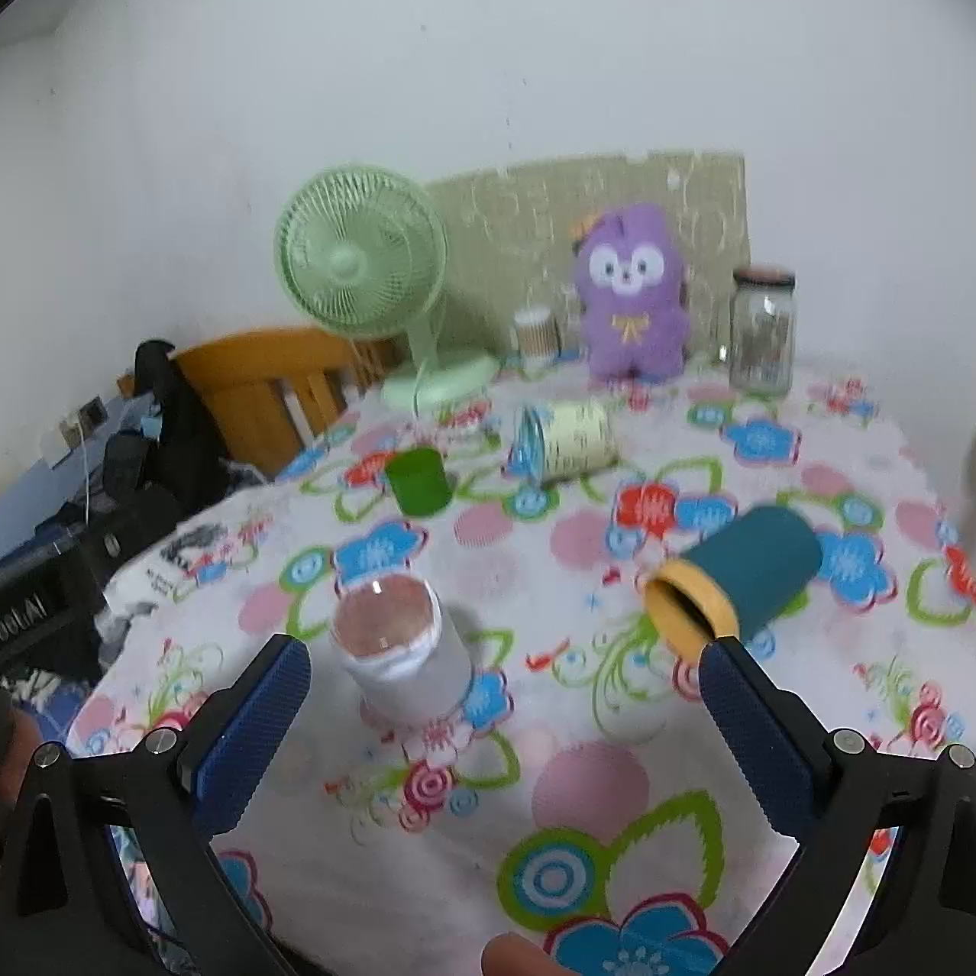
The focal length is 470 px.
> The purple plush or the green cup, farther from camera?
the purple plush
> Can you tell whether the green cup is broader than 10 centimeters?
no
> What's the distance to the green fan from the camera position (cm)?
43.7 centimeters
